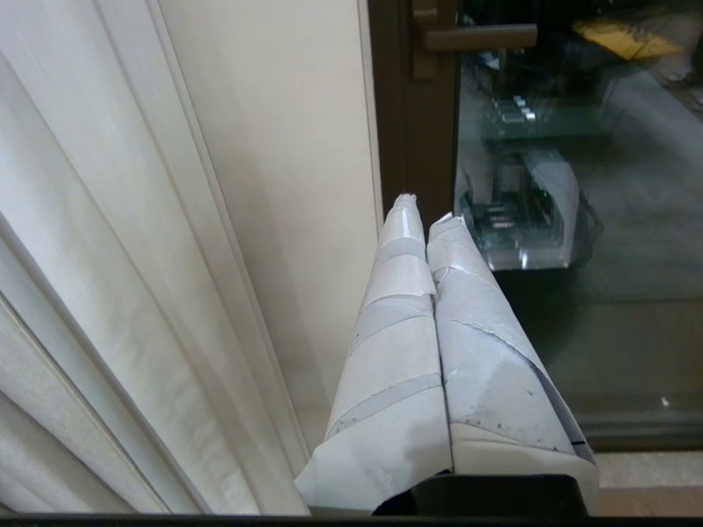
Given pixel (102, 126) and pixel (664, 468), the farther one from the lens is pixel (664, 468).
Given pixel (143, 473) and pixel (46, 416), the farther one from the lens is pixel (143, 473).
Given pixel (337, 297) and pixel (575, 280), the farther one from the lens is pixel (575, 280).
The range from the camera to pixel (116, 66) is 16.0 in.
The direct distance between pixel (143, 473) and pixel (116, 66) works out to 24.2 in.
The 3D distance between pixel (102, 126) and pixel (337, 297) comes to 16.3 in.
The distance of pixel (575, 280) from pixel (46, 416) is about 33.8 in.
